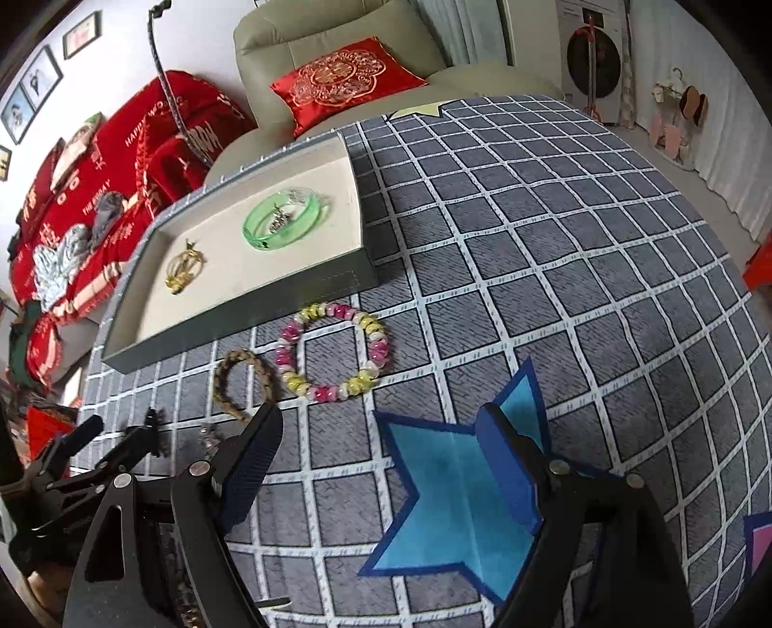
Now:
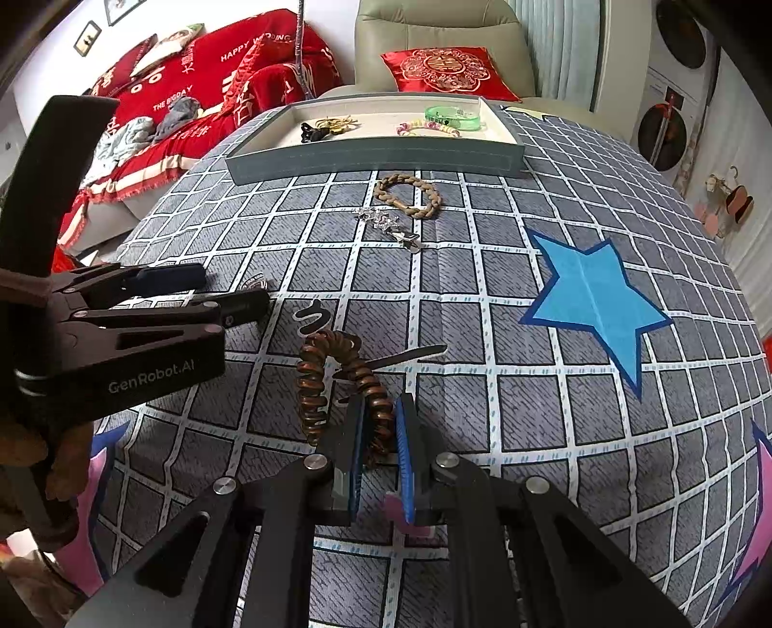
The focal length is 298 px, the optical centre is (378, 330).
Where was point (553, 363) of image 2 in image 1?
[396, 613]
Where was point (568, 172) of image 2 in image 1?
[467, 218]
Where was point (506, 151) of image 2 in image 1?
[343, 266]
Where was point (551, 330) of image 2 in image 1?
[397, 580]
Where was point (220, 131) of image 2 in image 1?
[142, 228]
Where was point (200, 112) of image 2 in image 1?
[125, 204]
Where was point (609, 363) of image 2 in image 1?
[479, 600]
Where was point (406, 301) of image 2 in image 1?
[252, 554]
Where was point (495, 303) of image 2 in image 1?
[330, 556]
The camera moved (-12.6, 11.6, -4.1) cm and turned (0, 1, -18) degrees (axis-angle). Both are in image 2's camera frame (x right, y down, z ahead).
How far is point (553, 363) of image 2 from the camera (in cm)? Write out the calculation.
Same point in image 1: (396, 613)
Lens distortion: too large to triangulate
Depth ≈ 13.4 cm
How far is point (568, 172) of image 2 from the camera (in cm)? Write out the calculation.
Same point in image 1: (467, 218)
Lens distortion: too large to triangulate
Depth ≈ 24.5 cm
